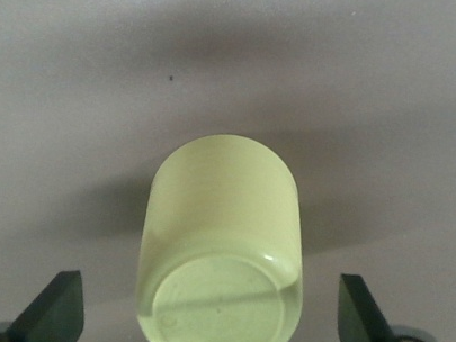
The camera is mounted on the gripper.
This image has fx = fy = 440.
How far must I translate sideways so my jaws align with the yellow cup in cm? 0.3 cm right
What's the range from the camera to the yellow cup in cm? 13.6 cm
